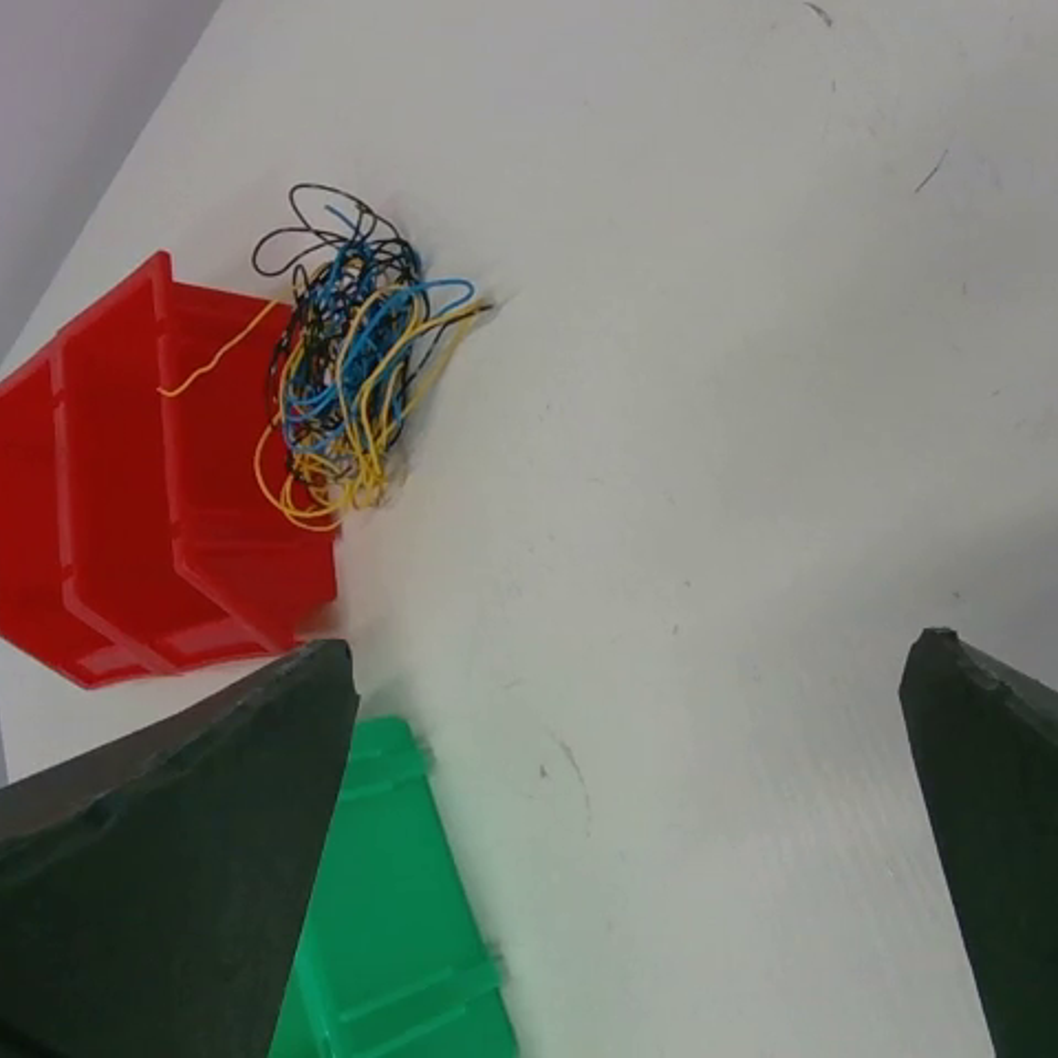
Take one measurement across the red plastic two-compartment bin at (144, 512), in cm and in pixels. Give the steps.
Actual size ≈ 18.8 cm
Edge pixels: (106, 295), (180, 671)
Apparent size = √((180 - 106)² + (671 - 295)²) = 383 px
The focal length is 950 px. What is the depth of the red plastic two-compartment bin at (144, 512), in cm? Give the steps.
Depth = focal length · actual size / apparent size = 950 · 18.8 / 383 = 46.6 cm
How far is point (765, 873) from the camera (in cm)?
30.2
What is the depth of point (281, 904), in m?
0.117
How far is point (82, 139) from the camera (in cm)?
61.3
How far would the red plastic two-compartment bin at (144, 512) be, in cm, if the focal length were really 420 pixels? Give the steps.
Depth = focal length · actual size / apparent size = 420 · 18.8 / 383 = 20.6 cm
